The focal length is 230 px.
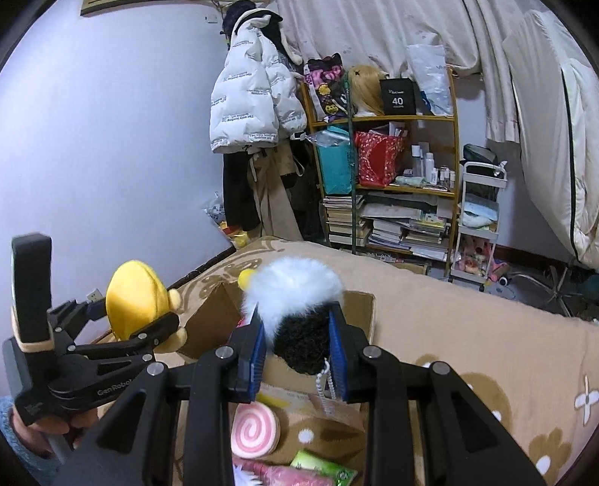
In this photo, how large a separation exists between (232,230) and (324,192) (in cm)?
56.1

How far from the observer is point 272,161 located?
1163mm

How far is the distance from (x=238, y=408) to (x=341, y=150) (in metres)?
1.002

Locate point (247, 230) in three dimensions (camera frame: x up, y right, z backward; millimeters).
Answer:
(71, -294, -1291)

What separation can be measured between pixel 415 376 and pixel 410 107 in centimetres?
102.9

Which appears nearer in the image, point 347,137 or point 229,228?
point 347,137

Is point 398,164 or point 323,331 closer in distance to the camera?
point 323,331

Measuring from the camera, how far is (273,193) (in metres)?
1.231

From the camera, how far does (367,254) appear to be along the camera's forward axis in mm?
1215

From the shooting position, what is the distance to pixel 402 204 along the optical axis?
1048mm

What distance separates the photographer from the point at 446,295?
389 millimetres

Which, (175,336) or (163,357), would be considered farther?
(163,357)

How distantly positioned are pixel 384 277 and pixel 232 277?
14.89 inches

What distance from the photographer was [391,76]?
0.802 meters

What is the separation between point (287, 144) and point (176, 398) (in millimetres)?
1239

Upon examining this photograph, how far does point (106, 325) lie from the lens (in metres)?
0.920

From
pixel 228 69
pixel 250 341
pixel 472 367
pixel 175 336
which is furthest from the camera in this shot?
pixel 228 69

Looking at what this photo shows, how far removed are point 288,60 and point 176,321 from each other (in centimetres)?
136.3

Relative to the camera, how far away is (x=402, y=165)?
1.024 metres

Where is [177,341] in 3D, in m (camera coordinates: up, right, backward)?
(-0.087, -0.108, -0.172)

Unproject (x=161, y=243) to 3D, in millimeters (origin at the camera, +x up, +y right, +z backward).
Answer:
(4, -782, -1155)

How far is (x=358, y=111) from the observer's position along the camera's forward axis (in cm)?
94.2

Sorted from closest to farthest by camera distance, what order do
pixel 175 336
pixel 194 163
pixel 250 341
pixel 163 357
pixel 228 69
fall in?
pixel 250 341, pixel 175 336, pixel 163 357, pixel 228 69, pixel 194 163
